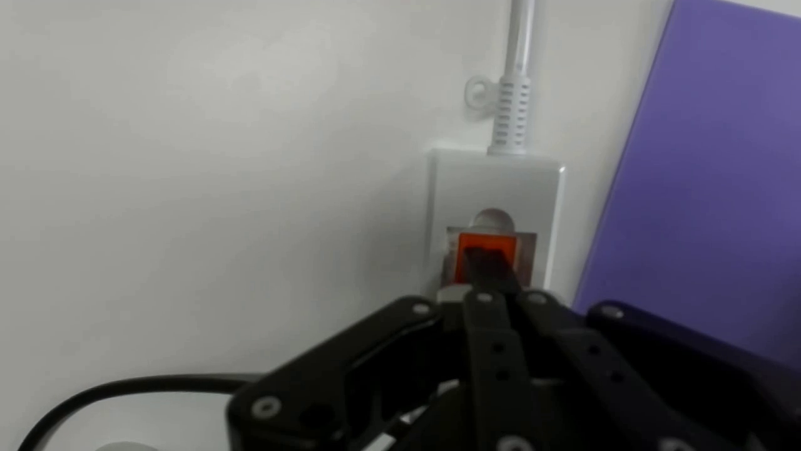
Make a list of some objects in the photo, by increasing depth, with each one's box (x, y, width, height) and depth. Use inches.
white power strip: [422, 150, 144, 148], 6.4 in
purple flat board: [575, 0, 226, 368], 8.0 in

